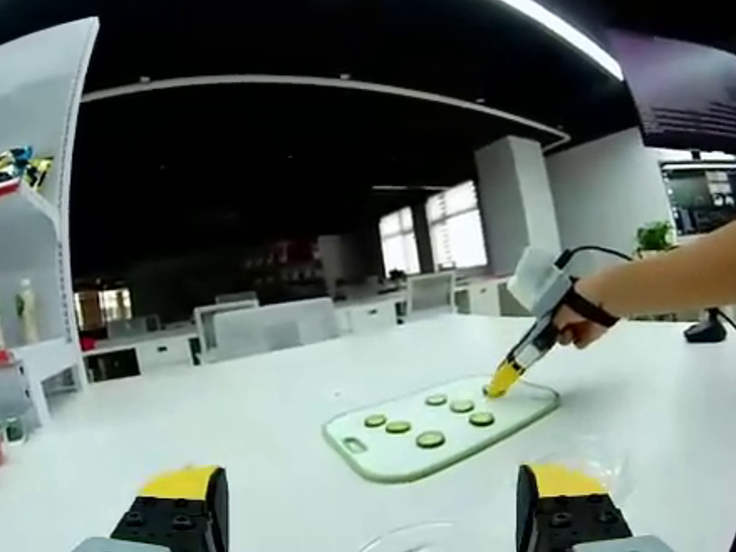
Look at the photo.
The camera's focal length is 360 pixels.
hey which is further back, the big white table at (242, 425) or the board at (436, 428)
big white table
Depth of point (252, 254) from the viewer (cm)? Just the number.
416.5
i need the depth for point (316, 242)
Answer in cm. Just the number.
455.9
Depth estimate for point (295, 368), please. Answer in cm. Just the number.
83.5
Next: depth of point (564, 218) minus depth of point (557, 400). Answer in cm. Just the number.
429.1
Is the gap between the camera and point (98, 497) smaller than 48 cm? (yes/no)
Yes
